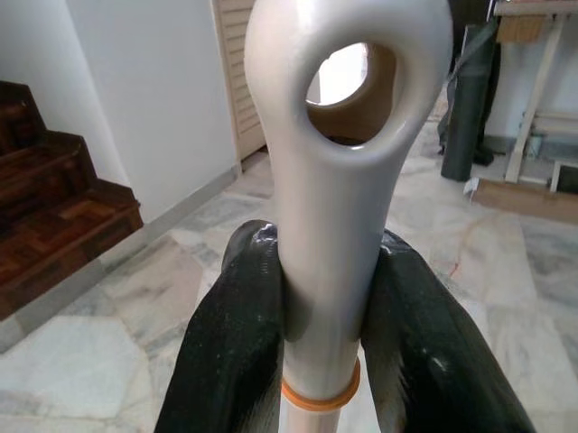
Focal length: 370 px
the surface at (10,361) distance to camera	97.9 centimeters.
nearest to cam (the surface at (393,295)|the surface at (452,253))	The surface at (393,295).
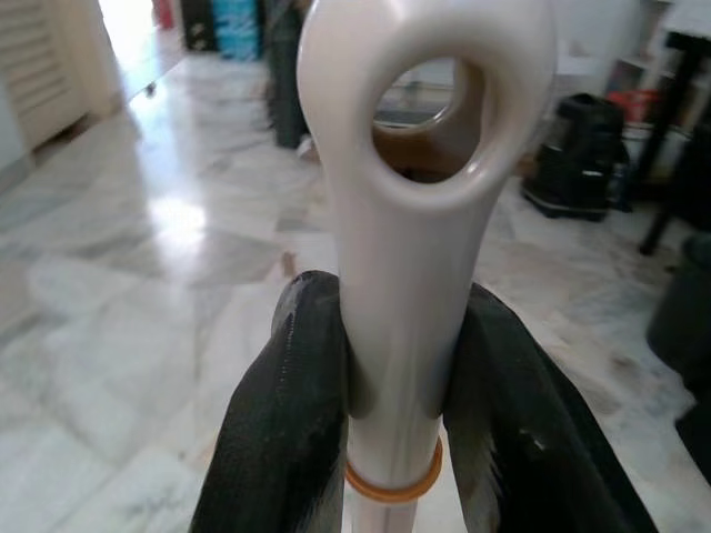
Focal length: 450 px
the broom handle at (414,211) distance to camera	5.8 centimeters.
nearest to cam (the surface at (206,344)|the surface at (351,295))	The surface at (351,295).
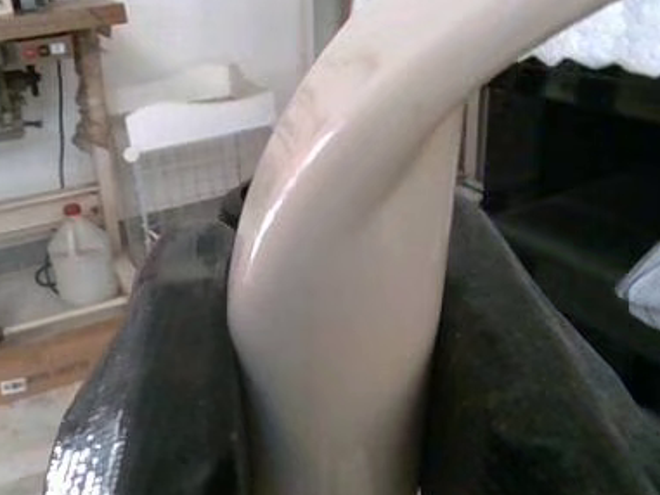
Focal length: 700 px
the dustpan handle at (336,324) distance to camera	6.3 centimeters.
